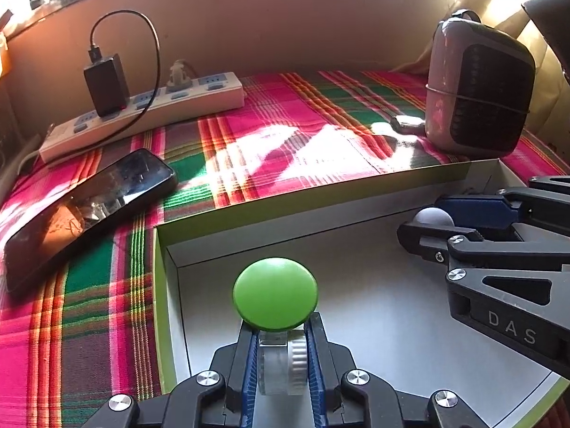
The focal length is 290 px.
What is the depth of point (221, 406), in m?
0.069
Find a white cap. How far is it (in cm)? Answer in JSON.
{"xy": [283, 364], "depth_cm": 9.4}
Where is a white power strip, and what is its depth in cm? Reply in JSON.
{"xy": [149, 113], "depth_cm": 26.4}
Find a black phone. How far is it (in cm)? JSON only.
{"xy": [92, 214], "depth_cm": 17.5}
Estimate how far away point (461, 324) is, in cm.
12.8
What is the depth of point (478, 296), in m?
0.077
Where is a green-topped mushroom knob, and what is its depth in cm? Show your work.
Location: (276, 293)
Edges: (232, 294), (318, 294)
Apparent size = 318 - 232 = 86 px
Actual size ≈ 3.3 cm
Distance from the camera = focal length × actual size / apparent size = 290 × 3.3 / 86 = 11.1 cm
